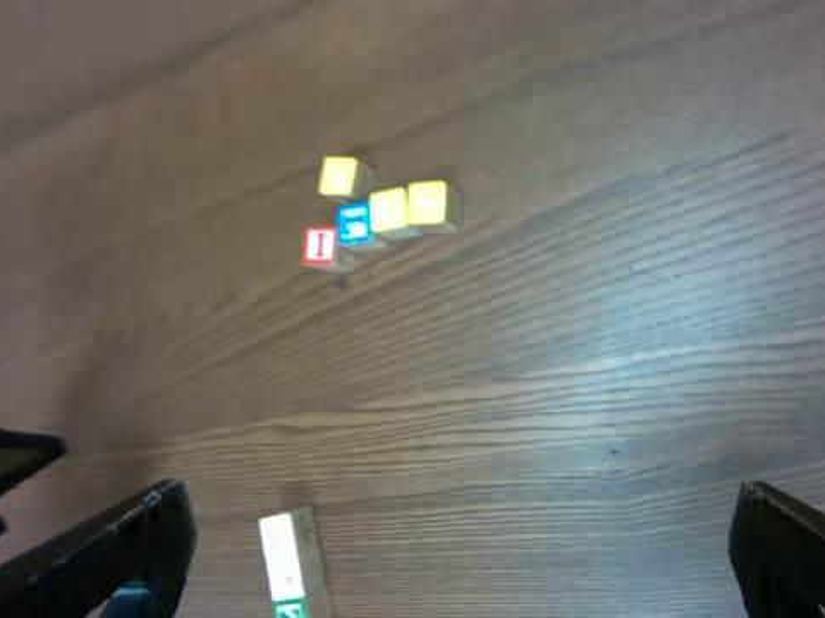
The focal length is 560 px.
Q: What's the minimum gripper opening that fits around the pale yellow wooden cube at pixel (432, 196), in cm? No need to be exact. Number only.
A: 4
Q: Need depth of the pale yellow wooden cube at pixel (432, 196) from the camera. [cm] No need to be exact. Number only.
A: 40
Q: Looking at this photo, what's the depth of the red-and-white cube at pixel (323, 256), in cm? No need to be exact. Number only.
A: 43
